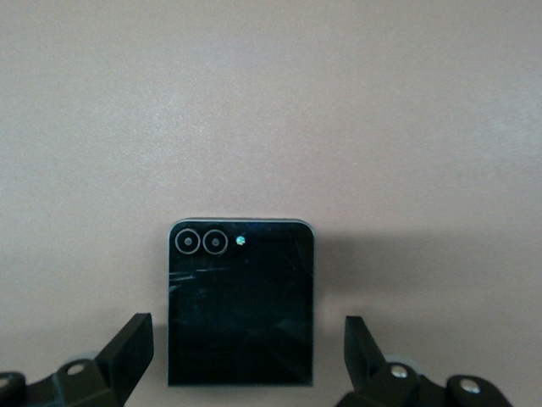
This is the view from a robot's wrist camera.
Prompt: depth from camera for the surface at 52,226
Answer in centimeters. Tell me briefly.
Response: The depth is 17.3 cm.

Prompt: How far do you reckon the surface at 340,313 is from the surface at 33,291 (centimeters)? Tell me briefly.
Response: The distance is about 16.5 cm.

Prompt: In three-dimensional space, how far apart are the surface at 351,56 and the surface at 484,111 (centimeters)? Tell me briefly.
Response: That's roughly 7.8 cm.

